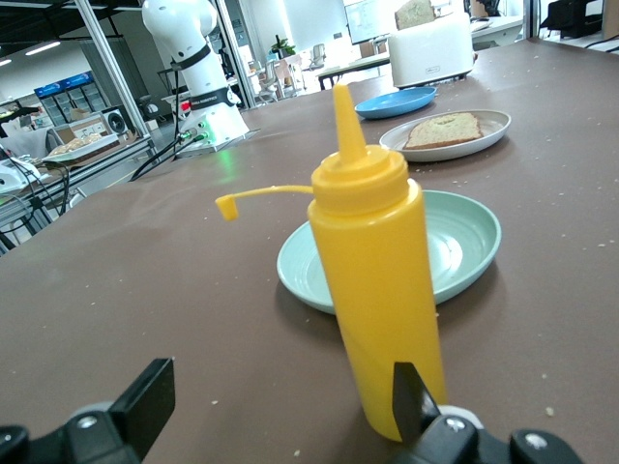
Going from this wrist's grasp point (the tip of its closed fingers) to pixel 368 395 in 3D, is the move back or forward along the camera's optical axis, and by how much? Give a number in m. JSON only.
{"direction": "forward", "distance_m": 0.027}

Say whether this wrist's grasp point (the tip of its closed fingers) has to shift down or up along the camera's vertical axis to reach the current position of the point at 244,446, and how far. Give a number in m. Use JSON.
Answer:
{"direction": "down", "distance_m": 0.067}

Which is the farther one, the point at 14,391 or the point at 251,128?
the point at 251,128

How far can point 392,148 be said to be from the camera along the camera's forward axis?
0.612 metres

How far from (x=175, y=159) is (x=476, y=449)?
112.7 centimetres

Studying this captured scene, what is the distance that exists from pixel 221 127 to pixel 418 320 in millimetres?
1005

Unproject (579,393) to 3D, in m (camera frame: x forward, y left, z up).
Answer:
(0.197, -0.142, -0.085)

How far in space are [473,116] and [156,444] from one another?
24.30 inches

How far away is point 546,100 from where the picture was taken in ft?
2.218

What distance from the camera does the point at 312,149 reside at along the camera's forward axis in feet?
2.610

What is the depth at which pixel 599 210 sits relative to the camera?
337 mm

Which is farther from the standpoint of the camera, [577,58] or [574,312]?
[577,58]

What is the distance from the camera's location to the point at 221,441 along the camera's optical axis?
22.9 centimetres

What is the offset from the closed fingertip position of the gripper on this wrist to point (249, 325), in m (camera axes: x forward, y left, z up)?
(0.159, 0.044, -0.019)

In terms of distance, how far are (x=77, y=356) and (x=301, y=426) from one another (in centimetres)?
24.7

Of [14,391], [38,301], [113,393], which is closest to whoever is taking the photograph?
[113,393]

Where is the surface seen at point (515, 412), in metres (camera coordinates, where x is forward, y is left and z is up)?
(0.198, -0.109, -0.095)

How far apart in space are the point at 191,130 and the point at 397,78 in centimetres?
62.7

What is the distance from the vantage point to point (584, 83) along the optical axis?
0.708 m

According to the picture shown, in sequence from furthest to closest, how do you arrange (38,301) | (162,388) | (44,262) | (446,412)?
(44,262) → (38,301) → (446,412) → (162,388)

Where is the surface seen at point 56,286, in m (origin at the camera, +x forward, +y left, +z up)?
(0.504, 0.347, -0.072)

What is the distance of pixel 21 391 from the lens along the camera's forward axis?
32.3cm

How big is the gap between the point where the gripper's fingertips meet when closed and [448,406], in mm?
96

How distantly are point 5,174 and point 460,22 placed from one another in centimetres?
161.7

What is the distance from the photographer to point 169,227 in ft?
1.946

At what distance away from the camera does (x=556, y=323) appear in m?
0.241
